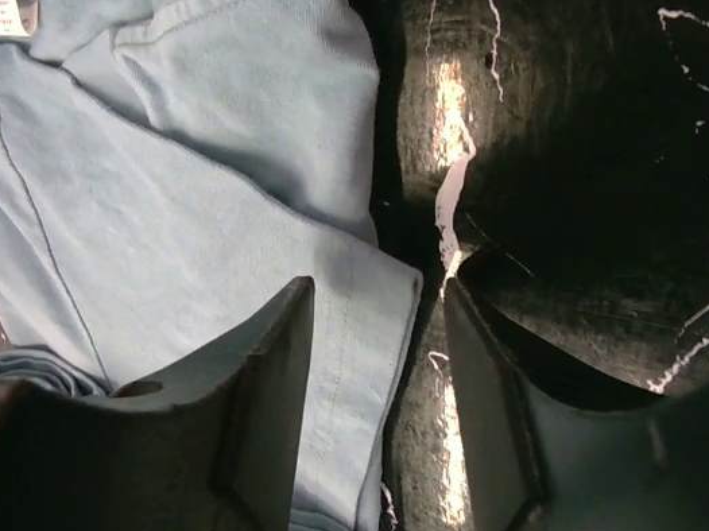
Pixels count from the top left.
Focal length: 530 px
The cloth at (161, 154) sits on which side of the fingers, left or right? Left.
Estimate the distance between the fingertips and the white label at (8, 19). 0.162 meters.
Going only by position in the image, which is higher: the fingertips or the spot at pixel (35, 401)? The fingertips.
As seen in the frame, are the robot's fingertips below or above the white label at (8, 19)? Below.
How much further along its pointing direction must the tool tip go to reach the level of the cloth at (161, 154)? 0.048 meters.
